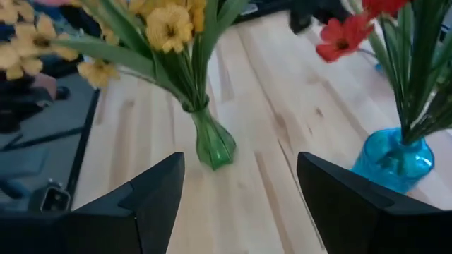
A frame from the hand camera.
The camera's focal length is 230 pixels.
| L/R offset from the gripper to the blue vase | 165 millimeters right. |
| forward gripper travel left to the blue vase | 110 millimeters. |
| wrist cam up-down from the tool axis to the blue vase | 65 millimeters down. |
